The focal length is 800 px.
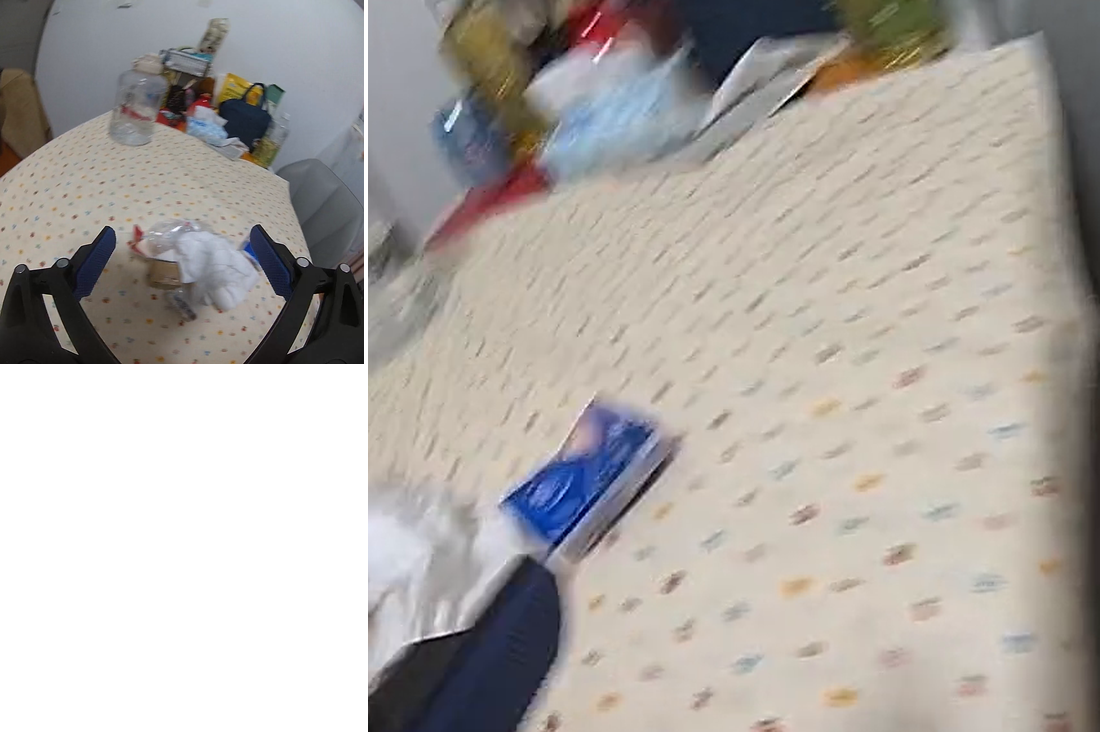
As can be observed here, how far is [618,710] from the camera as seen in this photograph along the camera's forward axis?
0.840 ft

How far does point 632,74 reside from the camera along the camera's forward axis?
26.45 inches

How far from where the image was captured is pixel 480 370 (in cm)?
51.4

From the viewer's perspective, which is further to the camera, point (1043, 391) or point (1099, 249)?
point (1099, 249)

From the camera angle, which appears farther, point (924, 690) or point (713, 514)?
point (713, 514)

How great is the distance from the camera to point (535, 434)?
16.45 inches

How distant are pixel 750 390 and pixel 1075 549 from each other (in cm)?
16.5

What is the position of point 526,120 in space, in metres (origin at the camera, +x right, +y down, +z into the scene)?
(-0.265, -0.297, 0.932)

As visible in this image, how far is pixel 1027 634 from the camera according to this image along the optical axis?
212 mm

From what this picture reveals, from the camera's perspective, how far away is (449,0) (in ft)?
2.875

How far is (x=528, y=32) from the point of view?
0.944m

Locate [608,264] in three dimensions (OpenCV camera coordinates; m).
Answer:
(-0.088, -0.070, 0.548)

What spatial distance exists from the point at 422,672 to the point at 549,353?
1.340 feet

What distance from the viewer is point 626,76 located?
0.674 metres

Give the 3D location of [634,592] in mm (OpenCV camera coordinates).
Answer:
(-40, 86, 297)

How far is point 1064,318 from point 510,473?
11.08 inches

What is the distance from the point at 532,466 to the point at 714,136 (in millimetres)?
361

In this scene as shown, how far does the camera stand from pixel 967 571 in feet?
0.772

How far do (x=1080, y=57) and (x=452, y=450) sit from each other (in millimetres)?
535

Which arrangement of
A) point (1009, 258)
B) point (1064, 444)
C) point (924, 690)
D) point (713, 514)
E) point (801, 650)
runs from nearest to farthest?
point (924, 690) < point (801, 650) < point (1064, 444) < point (713, 514) < point (1009, 258)

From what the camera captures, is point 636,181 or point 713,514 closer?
point 713,514

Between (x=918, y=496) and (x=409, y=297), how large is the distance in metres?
0.506

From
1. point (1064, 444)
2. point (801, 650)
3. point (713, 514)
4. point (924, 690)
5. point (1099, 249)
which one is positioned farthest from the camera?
point (1099, 249)
